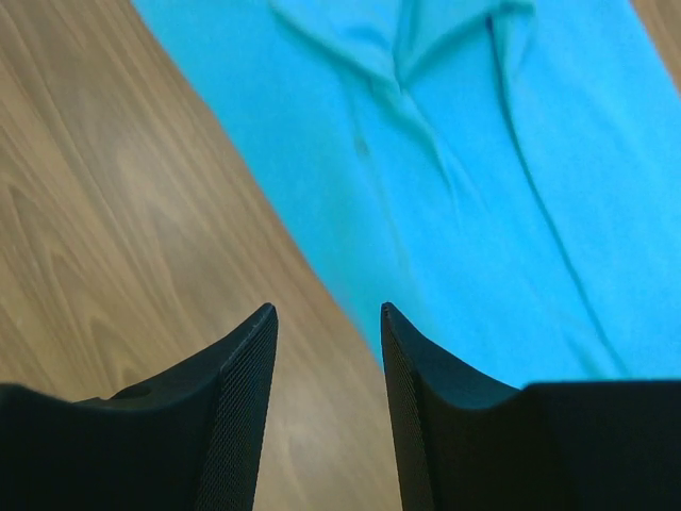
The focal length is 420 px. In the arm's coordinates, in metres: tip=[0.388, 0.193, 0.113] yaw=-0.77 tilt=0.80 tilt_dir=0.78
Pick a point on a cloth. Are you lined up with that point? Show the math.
Cloth: pixel (466, 160)
Spot straight below the gripper: (329, 280)
Offset right in the image ≈ 0.079 m
Offset up in the image ≈ 0.068 m
Image right, in the arm's axes = (cos(yaw), sin(yaw)) = (cos(-0.77), sin(-0.77)) = (0.718, -0.696)
Image up, in the arm's axes = (-sin(yaw), cos(yaw)) = (0.696, 0.718)
Move = offset right × image right + offset up × image up = 0.079 × (0.718, -0.696) + 0.068 × (0.696, 0.718) = (0.104, -0.006) m
Goal = tip + move = (0.388, 0.193) + (0.104, -0.006) = (0.492, 0.187) m
Distance to move = √(0.104² + (-0.006)²) = 0.104 m
Lined up (within 0.02 m)? 0.104 ≥ 0.02, so no
